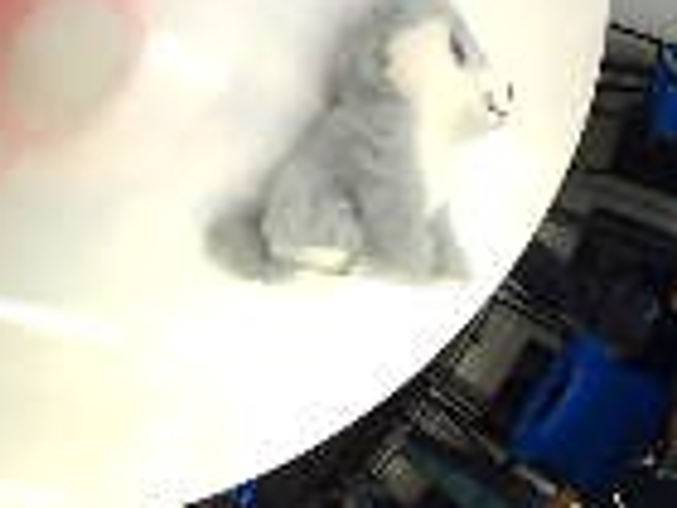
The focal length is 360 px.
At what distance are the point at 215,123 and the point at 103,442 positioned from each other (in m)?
0.175

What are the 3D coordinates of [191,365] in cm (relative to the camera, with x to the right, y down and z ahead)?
(-7.7, 5.9, 17.6)

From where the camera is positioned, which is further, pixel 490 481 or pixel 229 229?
pixel 490 481

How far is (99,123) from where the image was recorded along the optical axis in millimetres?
110

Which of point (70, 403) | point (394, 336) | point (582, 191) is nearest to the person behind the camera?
point (70, 403)

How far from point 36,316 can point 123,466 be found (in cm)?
11.2

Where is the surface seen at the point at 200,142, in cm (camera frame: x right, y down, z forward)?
(-5.7, -4.6, 13.8)

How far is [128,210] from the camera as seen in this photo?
13.0cm

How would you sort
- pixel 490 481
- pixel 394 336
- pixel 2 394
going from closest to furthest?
1. pixel 2 394
2. pixel 394 336
3. pixel 490 481

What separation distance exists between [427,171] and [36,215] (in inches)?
6.11

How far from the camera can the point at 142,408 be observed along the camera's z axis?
166 mm

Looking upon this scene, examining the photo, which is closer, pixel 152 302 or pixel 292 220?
pixel 292 220

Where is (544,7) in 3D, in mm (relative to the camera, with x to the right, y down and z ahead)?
(198, -226, 268)

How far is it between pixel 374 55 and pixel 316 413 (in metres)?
0.240

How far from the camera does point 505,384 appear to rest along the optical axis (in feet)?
7.309

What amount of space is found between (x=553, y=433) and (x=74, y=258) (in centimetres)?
141.2

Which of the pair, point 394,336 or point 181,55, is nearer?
point 181,55

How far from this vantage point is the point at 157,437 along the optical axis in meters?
0.178

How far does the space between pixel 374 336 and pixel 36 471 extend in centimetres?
23.6

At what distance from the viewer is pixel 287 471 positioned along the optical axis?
1615mm

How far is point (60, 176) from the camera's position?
0.108m

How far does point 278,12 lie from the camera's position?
0.135 meters

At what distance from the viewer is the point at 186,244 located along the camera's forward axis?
151 millimetres
